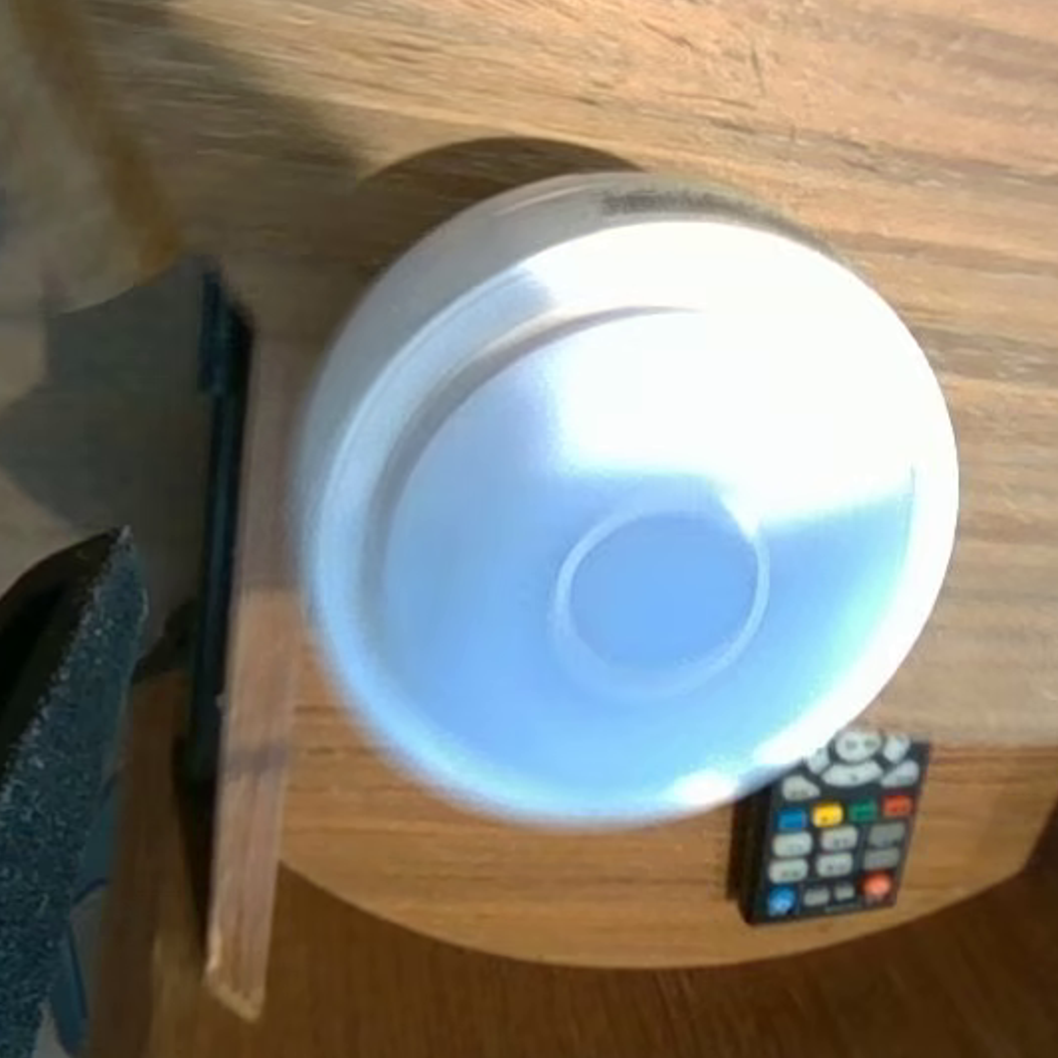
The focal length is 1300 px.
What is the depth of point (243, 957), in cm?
29.7
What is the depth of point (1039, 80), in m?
0.22
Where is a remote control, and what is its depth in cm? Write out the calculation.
Location: (828, 816)
Endpoints: (739, 811), (906, 846)
Apparent size = sqrt((906 - 739)^2 + (846 - 811)^2) = 171 px
True size: about 5.2 cm
Depth = focal length * true size / apparent size = 1300 * 5.2 / 171 = 39.5 cm
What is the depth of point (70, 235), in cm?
18.4
